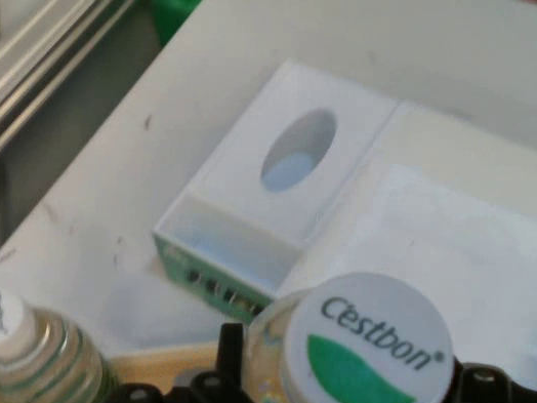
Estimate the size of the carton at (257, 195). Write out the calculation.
Physical size ≈ 20.9 cm
Edges: (194, 292), (335, 77)
Size in the image = √((335 - 194)² + (292 - 77)²) = 257 px
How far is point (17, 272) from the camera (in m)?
0.544
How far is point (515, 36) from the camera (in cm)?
60.9
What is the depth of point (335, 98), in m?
0.496
